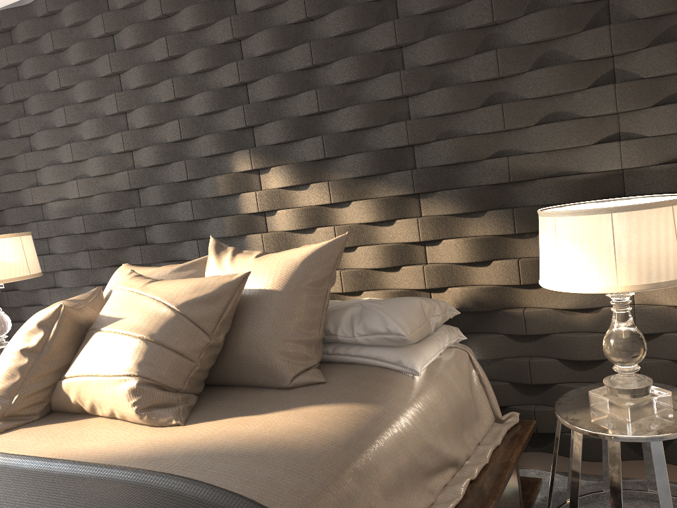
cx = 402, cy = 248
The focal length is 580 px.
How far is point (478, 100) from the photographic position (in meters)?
2.24

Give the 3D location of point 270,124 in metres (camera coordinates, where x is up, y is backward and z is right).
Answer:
(0.56, -2.64, -0.60)

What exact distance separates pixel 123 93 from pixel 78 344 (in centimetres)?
157

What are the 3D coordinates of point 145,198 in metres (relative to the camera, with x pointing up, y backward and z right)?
(0.26, -3.06, -1.35)

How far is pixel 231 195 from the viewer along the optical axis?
2.82 m

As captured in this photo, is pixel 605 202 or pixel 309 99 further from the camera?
pixel 309 99

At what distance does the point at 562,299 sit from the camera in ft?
7.22

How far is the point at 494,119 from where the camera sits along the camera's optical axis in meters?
2.21

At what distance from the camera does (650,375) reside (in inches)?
82.9

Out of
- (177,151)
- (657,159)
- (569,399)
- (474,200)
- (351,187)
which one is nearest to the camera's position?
(569,399)

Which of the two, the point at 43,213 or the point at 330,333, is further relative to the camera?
the point at 43,213

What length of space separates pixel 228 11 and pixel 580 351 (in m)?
2.15

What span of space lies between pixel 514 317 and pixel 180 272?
1.33 metres

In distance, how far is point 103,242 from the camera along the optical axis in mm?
3203

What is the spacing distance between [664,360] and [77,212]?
121 inches

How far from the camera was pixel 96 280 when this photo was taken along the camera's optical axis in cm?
330

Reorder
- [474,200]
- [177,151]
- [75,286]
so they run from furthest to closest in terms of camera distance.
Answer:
[75,286] > [177,151] > [474,200]

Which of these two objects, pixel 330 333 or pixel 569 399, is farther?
pixel 330 333

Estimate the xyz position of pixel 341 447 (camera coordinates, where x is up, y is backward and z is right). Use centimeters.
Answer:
(-51, -150, -16)

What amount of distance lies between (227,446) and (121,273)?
1.24 meters

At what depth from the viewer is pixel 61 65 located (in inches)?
125

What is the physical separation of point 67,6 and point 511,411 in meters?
3.01

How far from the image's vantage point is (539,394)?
2.33m
